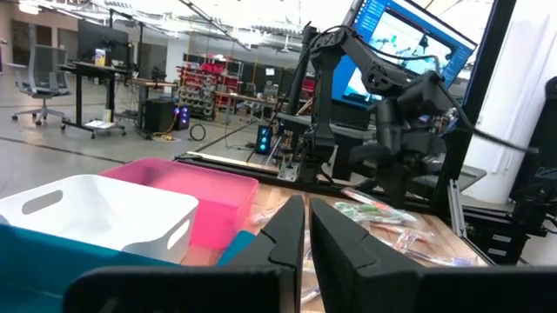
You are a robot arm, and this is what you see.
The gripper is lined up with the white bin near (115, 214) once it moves 23.6 cm left and 14.5 cm down.
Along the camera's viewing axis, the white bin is 38.1 cm out.
